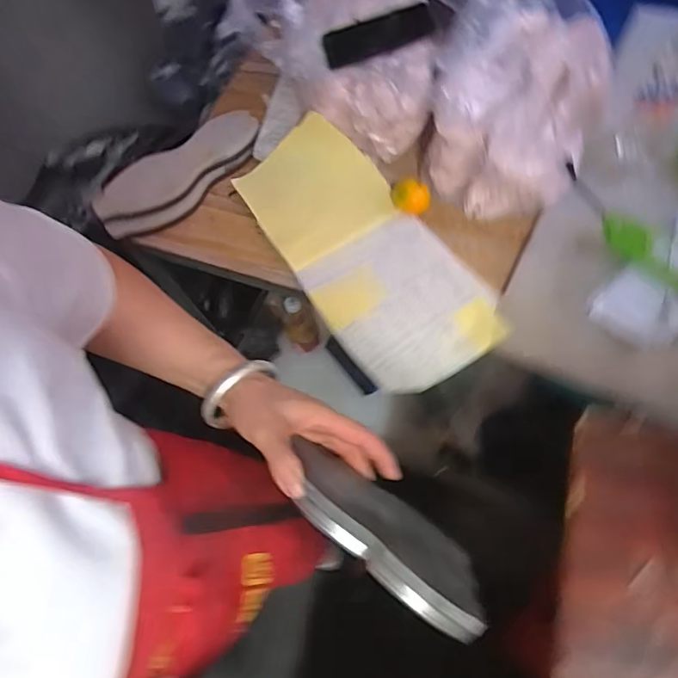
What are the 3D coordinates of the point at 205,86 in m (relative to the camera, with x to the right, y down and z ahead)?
(-0.449, -0.847, 1.709)

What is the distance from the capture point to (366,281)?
707 mm

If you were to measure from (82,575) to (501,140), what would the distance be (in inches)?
26.42

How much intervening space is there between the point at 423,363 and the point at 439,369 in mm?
22

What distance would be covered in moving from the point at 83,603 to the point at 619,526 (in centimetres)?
36.3

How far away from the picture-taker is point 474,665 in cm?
109.9

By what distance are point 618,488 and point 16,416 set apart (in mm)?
404

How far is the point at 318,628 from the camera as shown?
1.177m

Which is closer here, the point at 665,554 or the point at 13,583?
the point at 13,583

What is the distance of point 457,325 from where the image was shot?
674 mm

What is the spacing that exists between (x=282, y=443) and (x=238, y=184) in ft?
1.911

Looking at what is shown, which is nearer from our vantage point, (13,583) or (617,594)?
(13,583)

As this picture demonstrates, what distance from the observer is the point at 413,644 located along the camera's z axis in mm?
1143

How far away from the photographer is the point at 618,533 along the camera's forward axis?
38.1cm

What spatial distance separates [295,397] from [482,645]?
3.289 feet

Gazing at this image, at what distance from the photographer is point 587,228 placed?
2.193 feet

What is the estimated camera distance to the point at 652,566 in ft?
1.211

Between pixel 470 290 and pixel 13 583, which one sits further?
pixel 470 290

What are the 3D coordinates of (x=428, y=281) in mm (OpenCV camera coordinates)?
(126, -81, 719)

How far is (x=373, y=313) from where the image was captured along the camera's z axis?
0.691 metres

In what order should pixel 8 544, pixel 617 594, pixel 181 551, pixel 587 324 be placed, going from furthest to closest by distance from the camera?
1. pixel 587 324
2. pixel 181 551
3. pixel 617 594
4. pixel 8 544

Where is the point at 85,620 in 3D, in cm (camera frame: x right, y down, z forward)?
(-13.2, 14.7, 26.6)

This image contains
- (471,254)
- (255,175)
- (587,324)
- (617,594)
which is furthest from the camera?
(255,175)
